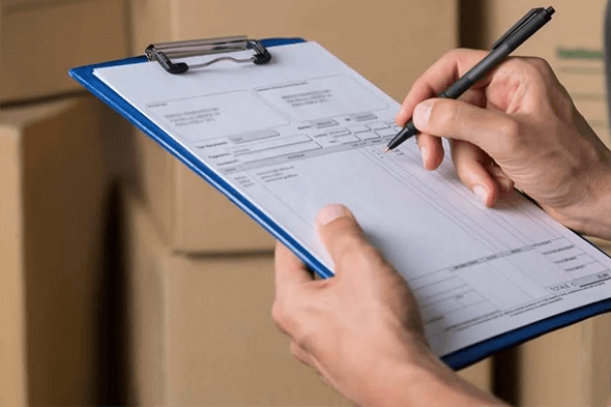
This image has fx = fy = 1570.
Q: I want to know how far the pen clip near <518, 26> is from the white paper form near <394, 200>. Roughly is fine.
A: The distance is about 148 millimeters.
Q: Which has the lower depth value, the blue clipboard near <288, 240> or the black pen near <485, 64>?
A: Should be the blue clipboard.
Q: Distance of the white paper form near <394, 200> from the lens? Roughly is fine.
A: 889 millimeters from the camera.
